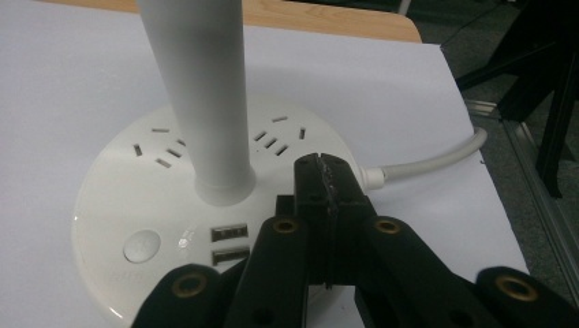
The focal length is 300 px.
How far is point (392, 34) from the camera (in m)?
0.305
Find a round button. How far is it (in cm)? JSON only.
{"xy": [144, 242], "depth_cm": 10.6}
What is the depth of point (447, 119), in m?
0.200
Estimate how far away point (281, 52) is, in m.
0.236
